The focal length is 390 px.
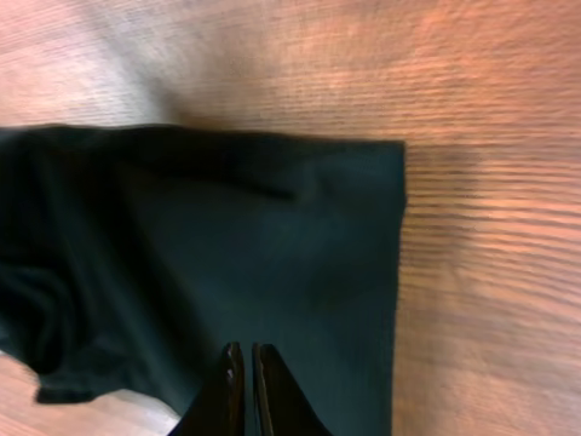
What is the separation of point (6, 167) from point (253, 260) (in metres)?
0.149

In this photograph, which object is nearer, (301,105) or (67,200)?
(301,105)

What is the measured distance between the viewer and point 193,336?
0.179 metres

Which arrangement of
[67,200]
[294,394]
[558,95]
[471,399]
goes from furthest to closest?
[67,200] → [471,399] → [558,95] → [294,394]

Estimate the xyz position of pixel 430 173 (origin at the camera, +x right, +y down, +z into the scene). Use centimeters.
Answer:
(4.6, -1.5, 13.4)

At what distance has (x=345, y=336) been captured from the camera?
15.2 centimetres

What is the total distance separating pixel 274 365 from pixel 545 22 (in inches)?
4.70

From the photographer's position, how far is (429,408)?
5.81 inches

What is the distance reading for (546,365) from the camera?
0.431 ft

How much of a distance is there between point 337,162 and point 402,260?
0.136 ft

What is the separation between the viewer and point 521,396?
136 mm

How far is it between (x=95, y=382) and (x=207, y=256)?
10.4cm

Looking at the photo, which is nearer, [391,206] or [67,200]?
[391,206]

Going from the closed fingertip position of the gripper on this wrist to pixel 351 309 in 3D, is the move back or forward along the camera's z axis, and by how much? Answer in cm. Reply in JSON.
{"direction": "forward", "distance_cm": 5.5}

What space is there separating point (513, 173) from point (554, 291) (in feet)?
0.126

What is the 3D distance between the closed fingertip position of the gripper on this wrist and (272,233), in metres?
0.066

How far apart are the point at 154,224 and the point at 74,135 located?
64mm

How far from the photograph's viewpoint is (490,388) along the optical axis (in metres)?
0.139

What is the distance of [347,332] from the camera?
0.152 metres

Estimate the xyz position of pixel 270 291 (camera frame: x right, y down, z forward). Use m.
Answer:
(-0.008, 0.030, 0.160)

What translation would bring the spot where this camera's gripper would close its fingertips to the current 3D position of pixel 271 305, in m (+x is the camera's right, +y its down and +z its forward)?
(0.001, 0.001, 0.067)

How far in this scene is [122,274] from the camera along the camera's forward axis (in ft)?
0.591

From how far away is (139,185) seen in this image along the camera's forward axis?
17.3cm

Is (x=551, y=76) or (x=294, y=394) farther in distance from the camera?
(x=551, y=76)

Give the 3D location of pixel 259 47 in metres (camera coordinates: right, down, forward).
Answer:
(-0.012, -0.064, 0.147)

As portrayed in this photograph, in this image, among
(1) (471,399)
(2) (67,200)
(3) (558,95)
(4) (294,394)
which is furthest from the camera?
(2) (67,200)

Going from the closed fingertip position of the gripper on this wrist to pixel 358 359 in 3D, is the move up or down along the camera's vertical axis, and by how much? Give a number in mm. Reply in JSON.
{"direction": "down", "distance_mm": 19}
